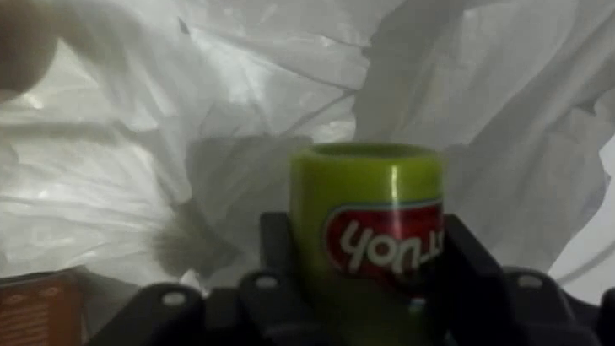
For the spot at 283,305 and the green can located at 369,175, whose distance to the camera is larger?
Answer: The green can located at 369,175
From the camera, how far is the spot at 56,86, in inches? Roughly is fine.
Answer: 7in
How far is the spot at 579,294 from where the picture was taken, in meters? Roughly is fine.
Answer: 0.33m
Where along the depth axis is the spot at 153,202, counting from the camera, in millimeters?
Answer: 205mm
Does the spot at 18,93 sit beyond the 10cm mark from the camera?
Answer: Yes
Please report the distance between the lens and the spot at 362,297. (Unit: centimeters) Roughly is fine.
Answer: 15cm
